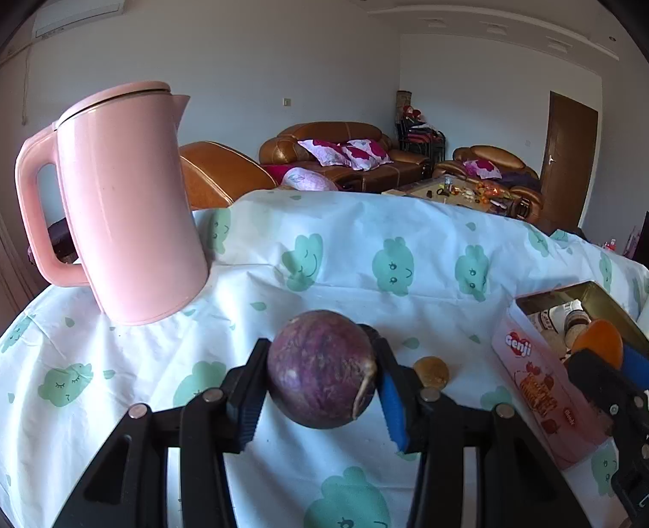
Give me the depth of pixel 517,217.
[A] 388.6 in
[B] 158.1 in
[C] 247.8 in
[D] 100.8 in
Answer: D
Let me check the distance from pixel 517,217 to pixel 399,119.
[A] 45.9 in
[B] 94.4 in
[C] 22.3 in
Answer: B
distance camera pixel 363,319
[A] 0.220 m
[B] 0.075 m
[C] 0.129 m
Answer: A
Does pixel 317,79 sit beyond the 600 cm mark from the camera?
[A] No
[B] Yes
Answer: A
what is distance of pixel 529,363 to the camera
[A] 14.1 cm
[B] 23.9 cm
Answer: A
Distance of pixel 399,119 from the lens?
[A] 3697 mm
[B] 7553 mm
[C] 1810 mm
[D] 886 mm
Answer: A
